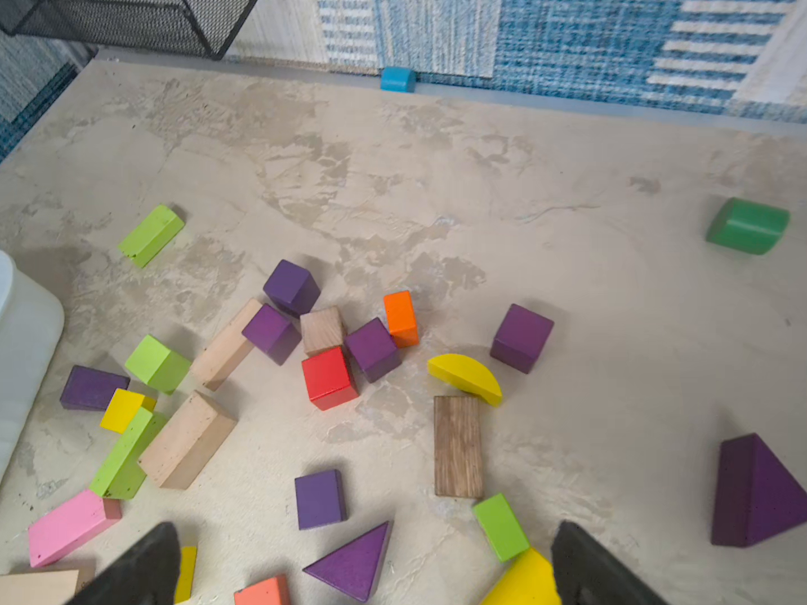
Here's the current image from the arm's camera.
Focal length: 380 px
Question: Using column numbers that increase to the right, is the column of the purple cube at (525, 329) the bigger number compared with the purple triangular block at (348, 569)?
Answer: Yes.

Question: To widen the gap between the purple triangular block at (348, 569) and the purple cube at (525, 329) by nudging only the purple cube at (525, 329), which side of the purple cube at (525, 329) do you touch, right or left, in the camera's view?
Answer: Left.

